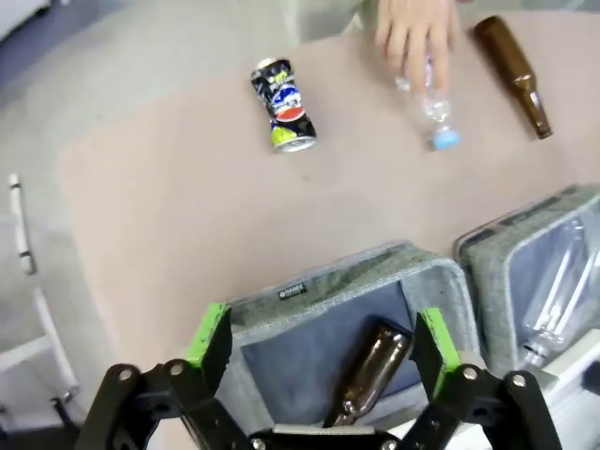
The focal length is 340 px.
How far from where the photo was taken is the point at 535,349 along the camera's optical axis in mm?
397

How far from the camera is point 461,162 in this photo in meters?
0.408

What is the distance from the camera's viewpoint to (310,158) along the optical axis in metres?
0.403

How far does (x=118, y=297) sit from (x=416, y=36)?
480 mm

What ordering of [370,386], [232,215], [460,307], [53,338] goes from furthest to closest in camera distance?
[53,338] > [232,215] > [370,386] > [460,307]

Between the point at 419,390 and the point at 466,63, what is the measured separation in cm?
45.9

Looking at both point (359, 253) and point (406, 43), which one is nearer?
point (406, 43)

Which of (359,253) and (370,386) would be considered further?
(359,253)

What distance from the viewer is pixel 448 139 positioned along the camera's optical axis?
374 mm

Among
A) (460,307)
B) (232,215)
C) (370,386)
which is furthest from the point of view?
(232,215)

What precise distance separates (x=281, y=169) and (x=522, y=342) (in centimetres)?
42.5

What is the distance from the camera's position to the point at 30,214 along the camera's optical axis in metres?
1.199

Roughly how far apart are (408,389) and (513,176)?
1.073ft

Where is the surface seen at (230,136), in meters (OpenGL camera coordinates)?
(-0.085, 0.114, -0.400)

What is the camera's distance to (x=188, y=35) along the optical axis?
120.9cm

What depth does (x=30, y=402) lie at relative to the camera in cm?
118.5

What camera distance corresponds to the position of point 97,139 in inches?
15.60

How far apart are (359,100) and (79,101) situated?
1374 millimetres

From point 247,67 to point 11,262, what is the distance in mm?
1572

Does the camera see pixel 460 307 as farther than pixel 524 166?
No

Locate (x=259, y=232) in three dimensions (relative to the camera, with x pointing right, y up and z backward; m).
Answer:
(-0.049, -0.004, -0.402)

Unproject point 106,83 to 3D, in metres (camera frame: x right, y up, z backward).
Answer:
(-0.832, 0.627, -1.203)

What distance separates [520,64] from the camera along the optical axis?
1.193 ft
